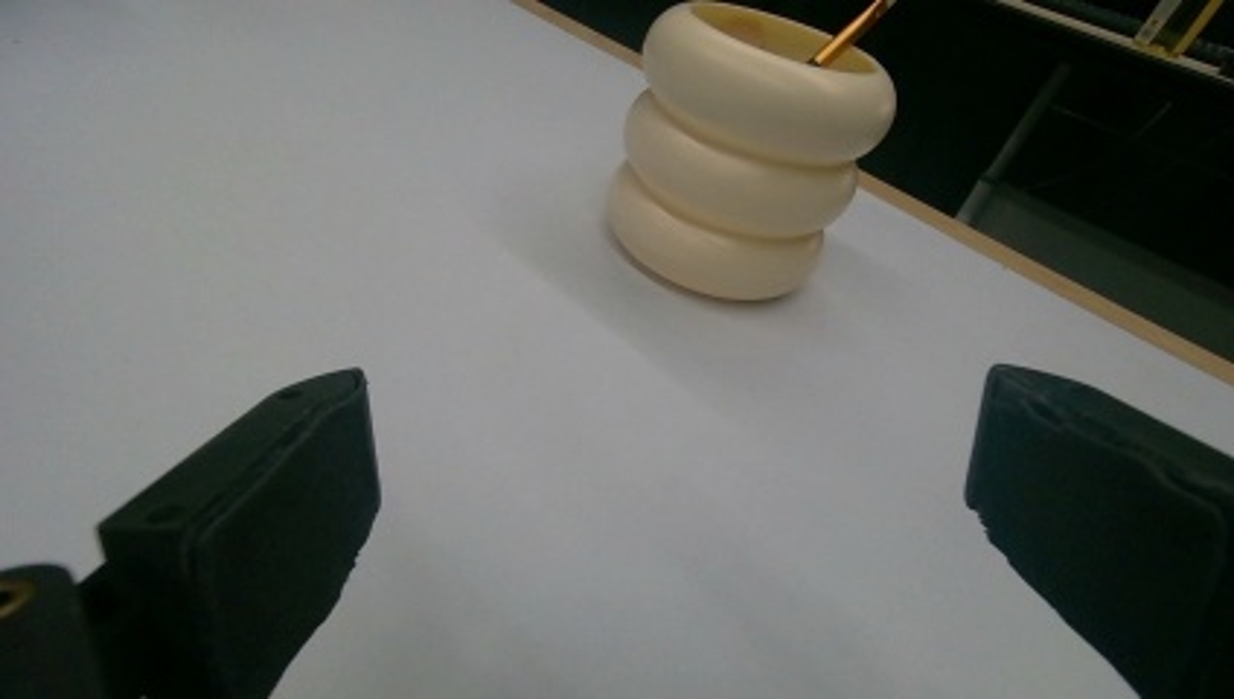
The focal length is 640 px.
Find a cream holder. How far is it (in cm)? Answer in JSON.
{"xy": [752, 123], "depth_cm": 22.5}
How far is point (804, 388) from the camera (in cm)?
24.6
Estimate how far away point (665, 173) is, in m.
0.248
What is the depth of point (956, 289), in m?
0.349
